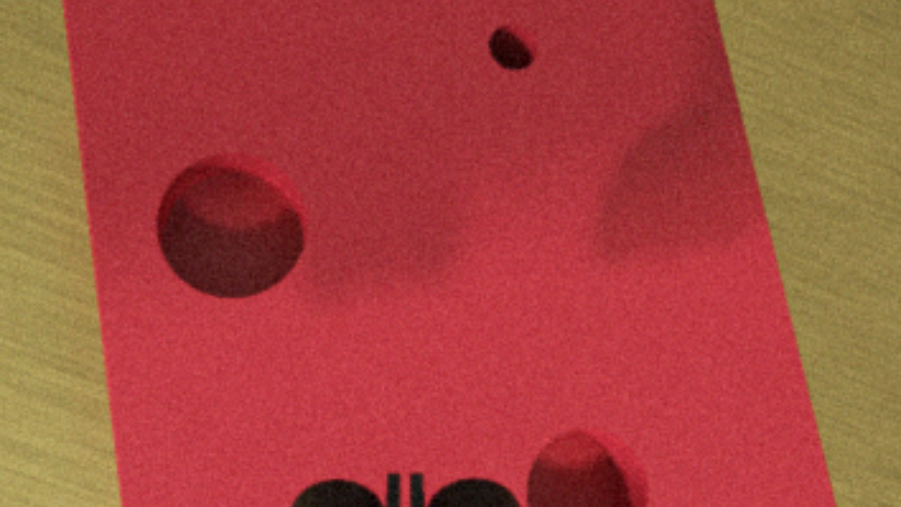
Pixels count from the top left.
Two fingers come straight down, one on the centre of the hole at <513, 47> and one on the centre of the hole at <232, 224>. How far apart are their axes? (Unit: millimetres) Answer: 59
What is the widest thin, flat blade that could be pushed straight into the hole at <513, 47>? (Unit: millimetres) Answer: 9
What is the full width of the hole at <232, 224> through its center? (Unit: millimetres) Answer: 24
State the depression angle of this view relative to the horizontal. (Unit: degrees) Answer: 74
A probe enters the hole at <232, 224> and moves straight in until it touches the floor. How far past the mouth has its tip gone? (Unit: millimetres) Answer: 12
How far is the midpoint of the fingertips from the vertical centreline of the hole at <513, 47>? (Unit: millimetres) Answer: 82
